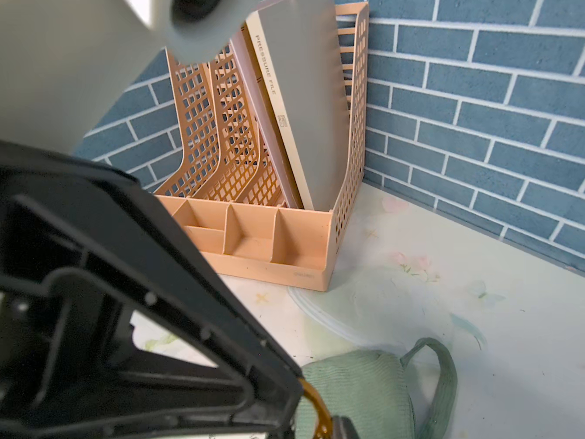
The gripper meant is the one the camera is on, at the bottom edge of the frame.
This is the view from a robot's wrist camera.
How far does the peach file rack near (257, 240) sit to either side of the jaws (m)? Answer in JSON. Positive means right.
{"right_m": -0.079}
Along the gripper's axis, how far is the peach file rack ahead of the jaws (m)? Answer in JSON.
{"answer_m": 0.385}
